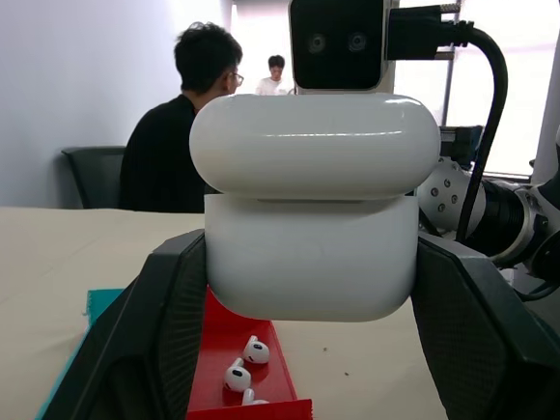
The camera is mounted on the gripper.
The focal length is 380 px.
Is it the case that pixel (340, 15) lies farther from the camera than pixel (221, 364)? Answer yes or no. No.
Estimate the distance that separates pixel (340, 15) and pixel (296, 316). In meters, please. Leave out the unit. 0.130
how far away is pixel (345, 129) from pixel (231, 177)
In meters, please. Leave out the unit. 0.025
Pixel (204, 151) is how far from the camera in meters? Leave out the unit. 0.081
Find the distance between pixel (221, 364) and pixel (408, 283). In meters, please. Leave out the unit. 0.257
